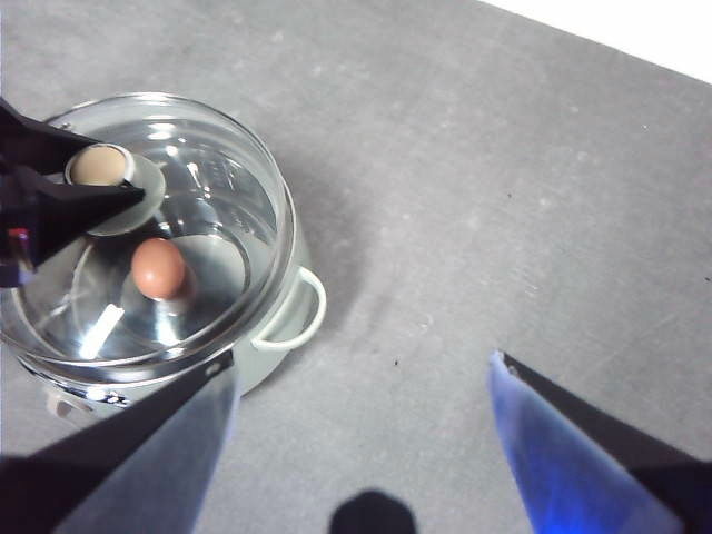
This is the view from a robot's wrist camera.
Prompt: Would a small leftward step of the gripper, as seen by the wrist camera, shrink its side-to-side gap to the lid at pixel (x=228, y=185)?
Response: yes

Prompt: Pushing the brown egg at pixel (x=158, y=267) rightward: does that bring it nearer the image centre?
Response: yes

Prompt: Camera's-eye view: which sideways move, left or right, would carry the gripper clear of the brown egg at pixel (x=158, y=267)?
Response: right

